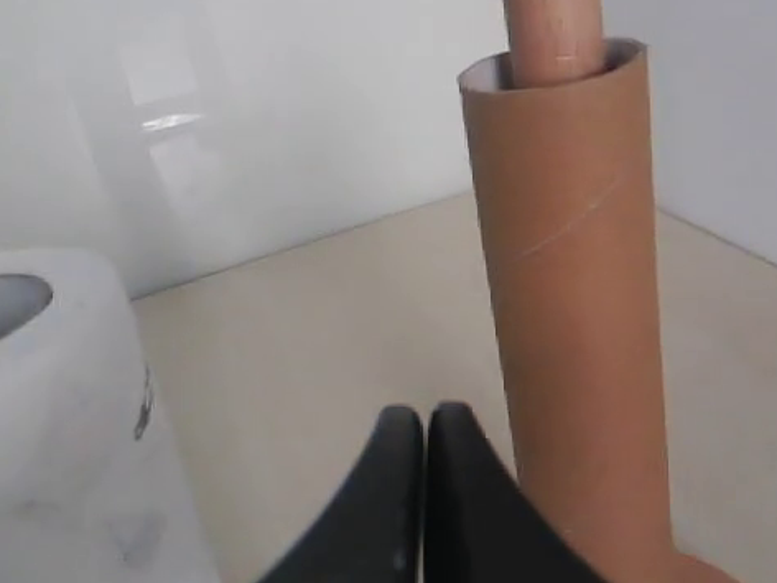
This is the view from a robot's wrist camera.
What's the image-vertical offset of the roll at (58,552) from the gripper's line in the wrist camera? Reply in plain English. That's 2.4 inches down, gripper frame.
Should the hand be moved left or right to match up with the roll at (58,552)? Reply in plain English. Left, as far as I can tell.
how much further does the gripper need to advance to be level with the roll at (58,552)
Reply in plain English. That'd be 2.0 inches.
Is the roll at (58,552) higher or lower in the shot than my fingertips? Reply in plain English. The roll at (58,552) is lower in the shot.
